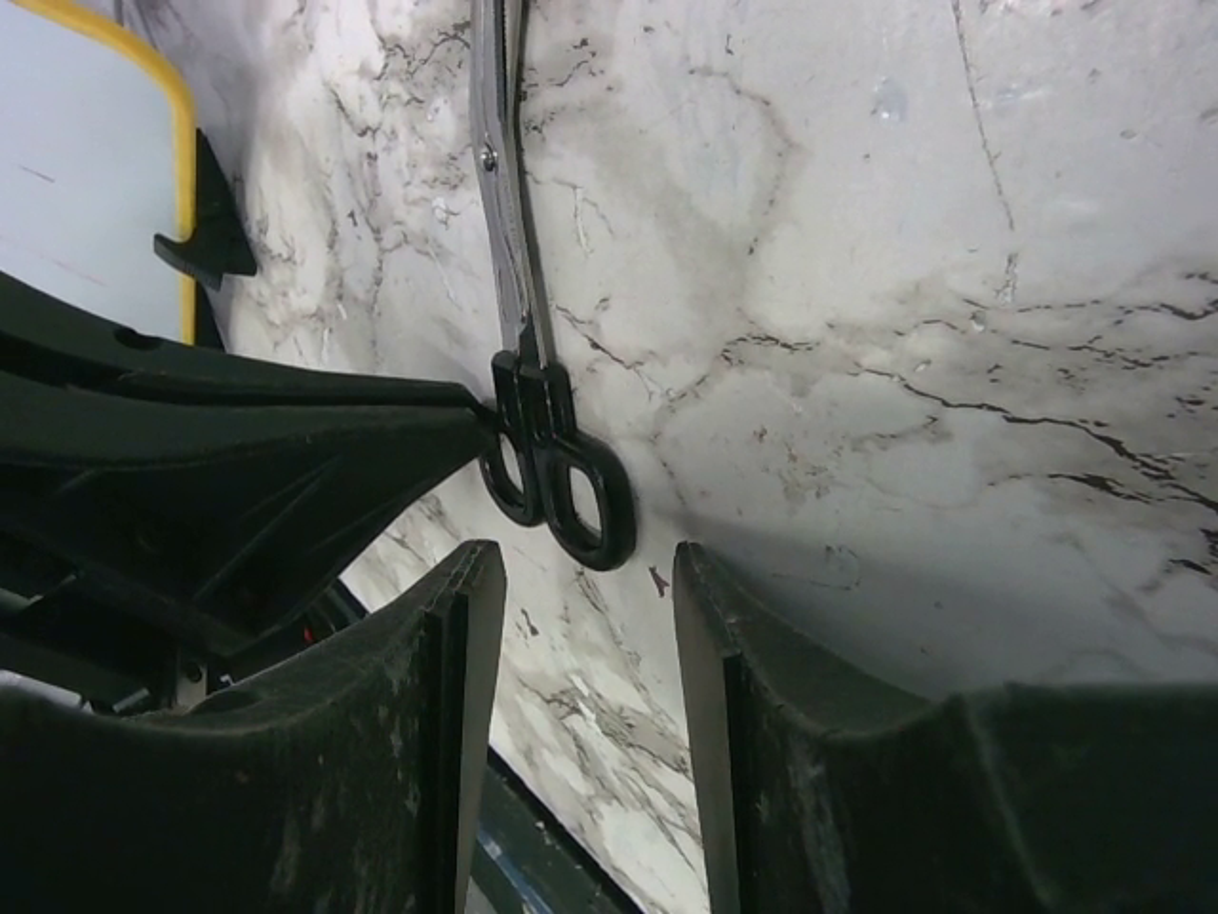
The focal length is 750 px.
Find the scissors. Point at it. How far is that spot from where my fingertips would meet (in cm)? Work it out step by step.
Where the fingertips would meet: at (585, 560), depth ≈ 14.9 cm
Scissors: at (535, 404), depth ≈ 17.0 cm
Ahead = object depth − fingertip depth = 17.0 − 14.9 = 2.1 cm
Right of the fingertips ≈ -1.2 cm
Down from the fingertips ≈ -3.3 cm
Distance = √(ahead² + right² + down²) = √(2.1² + (-1.2)² + (-3.3)²) = 4.1 cm
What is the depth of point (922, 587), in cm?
10.9
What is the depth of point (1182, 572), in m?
0.080
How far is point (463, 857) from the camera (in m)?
0.116
